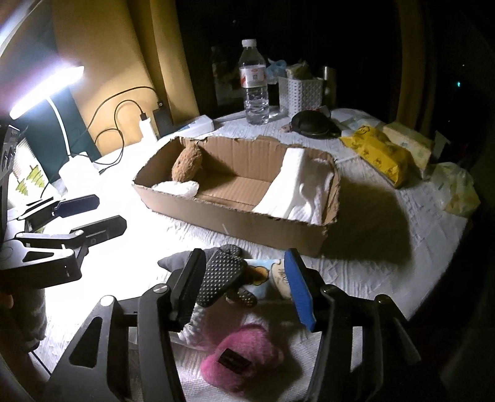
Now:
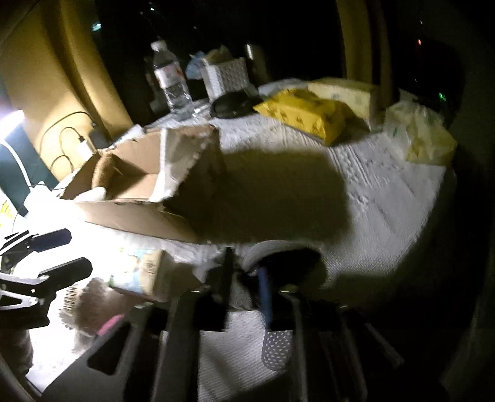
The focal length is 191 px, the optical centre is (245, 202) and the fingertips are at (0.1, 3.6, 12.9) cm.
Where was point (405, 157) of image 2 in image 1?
[444, 207]
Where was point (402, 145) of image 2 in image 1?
[444, 198]
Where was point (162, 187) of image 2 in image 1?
[288, 202]
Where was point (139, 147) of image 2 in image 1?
[239, 148]
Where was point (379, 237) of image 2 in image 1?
[425, 266]
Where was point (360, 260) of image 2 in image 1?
[415, 281]
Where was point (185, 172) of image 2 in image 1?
[336, 201]
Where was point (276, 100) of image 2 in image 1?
[361, 138]
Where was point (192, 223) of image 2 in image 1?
[323, 242]
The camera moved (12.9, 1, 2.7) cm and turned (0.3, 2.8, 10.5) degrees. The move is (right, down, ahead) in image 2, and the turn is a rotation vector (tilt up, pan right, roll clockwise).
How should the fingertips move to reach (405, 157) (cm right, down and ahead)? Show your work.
Same point in image 1: (444, 207)
Lens distortion: too large to triangulate
Depth ≈ 20.0 cm
Right of the camera ≈ 23.5 cm
Down from the camera ≈ -6.6 cm
From the fingertips = (right, down, depth) - fingertips = (23.5, -6.6, 20.0) - (0.1, 3.6, 12.9) = (23.4, -10.2, 7.1) cm
Between the fingers? no
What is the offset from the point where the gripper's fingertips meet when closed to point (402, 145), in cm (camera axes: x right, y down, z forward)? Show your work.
Same point in image 1: (444, 198)
Lens distortion: too large to triangulate
Depth ≈ 19.9 cm
Right of the camera ≈ 23.1 cm
Down from the camera ≈ -8.4 cm
From the fingertips = (right, down, depth) - fingertips = (23.1, -8.4, 19.9) - (0.1, 3.6, 12.9) = (23.0, -12.0, 7.0) cm
Between the fingers? no
